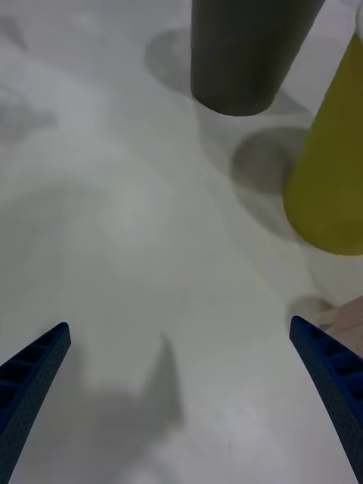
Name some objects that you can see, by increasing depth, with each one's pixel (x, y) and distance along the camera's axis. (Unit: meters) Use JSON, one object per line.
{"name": "yellow cup", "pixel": [323, 198], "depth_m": 0.333}
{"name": "dark gray cup", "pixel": [243, 51], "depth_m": 0.401}

